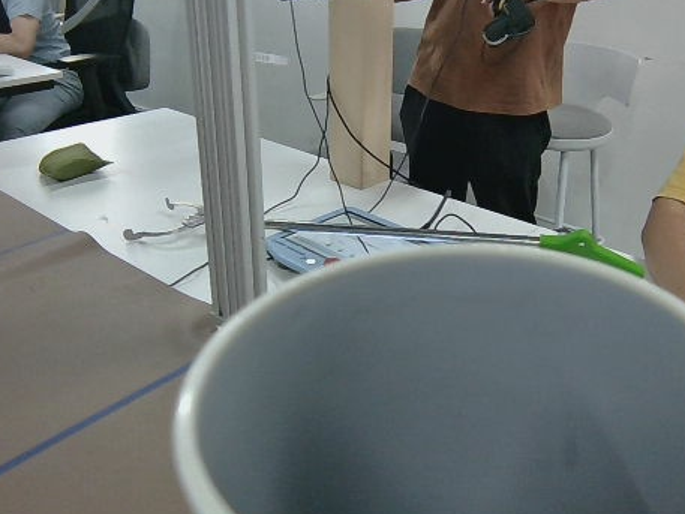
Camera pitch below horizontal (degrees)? about 26 degrees
